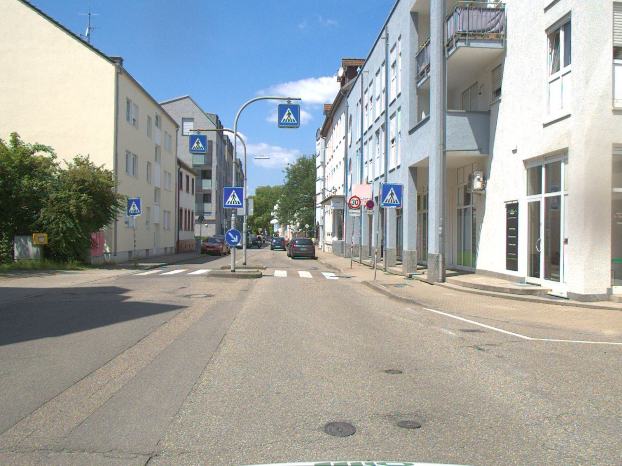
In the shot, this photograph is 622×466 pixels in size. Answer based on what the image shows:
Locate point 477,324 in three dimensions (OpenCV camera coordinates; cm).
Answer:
(311, 163, 1159)

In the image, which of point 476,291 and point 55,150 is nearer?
point 476,291

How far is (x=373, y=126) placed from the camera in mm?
31963

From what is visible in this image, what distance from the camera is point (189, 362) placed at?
7.79 meters

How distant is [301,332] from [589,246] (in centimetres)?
715

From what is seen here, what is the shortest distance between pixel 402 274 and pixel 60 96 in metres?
19.6

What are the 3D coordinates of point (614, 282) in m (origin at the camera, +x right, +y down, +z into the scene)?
(7.24, 1.12, 14.78)

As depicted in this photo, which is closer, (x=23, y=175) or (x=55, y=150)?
(x=23, y=175)

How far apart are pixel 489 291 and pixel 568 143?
4.17m

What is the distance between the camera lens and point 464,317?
12715mm

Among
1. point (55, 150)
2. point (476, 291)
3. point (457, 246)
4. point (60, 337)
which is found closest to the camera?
point (60, 337)

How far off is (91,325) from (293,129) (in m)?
13.9

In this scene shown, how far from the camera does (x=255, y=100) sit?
77.0 ft

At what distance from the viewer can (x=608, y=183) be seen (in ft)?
44.5

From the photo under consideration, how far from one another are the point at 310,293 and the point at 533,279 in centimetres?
604

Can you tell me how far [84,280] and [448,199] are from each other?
13689 mm

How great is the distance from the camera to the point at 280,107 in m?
23.6

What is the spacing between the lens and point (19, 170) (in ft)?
91.7

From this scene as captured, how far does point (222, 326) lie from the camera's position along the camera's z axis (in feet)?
36.1

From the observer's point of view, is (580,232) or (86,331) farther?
(580,232)

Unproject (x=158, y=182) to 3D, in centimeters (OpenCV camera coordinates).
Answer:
(-1043, -329, 4339)

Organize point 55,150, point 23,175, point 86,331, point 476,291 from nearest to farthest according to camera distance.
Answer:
point 86,331, point 476,291, point 23,175, point 55,150

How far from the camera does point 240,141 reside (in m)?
29.4
